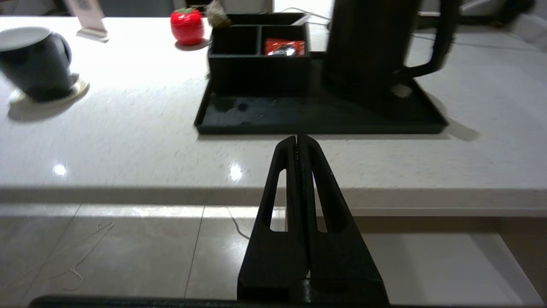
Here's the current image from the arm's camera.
Now find how far the surface at (447, 211) is from the surface at (457, 294).
Answer: approximately 15.5 in
Which is farther from the spot the photo was taken from, the surface at (439, 270) or the surface at (279, 135)?
Answer: the surface at (439, 270)
What depth does the camera see the surface at (484, 57) at?
Answer: approximately 21.9 in
which is nearer, the surface at (388, 72) or the surface at (457, 294)
Answer: the surface at (388, 72)
please estimate depth for the surface at (447, 211)
Answer: approximately 13.2 in
Looking at this photo, what's the depth of the surface at (94, 38)?
Answer: approximately 22.2 in
